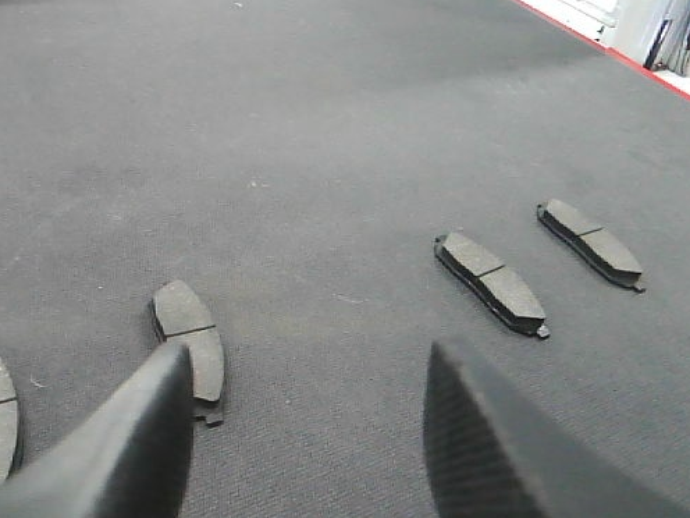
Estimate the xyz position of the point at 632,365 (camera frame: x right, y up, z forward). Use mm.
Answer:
(199, -73, 496)

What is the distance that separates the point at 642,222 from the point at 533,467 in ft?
1.995

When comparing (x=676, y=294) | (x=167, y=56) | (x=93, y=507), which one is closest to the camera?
(x=93, y=507)

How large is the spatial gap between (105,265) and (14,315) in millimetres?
69

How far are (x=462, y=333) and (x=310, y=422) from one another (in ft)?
0.447

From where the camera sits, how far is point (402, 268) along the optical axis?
530 mm

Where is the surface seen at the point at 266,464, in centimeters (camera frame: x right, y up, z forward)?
(-4.3, -11.2, 38.3)

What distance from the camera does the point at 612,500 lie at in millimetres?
83

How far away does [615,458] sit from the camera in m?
0.433

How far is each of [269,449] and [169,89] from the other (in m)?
0.423

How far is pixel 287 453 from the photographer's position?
1.283 feet

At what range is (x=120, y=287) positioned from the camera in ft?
1.512

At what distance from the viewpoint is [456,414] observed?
10.8cm

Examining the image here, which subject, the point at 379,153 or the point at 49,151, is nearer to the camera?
the point at 49,151

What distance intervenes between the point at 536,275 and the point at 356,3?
57.7 cm

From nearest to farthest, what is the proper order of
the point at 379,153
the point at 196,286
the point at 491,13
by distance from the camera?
1. the point at 196,286
2. the point at 379,153
3. the point at 491,13

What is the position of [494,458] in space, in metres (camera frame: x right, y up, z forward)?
(0.019, -0.025, 0.091)

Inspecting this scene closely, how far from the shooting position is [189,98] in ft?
2.213

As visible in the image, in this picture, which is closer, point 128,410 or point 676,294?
point 128,410

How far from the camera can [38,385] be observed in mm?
393

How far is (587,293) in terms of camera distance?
0.547 metres

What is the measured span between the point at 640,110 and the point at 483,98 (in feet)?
0.643

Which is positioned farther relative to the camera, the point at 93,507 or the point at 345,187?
the point at 345,187
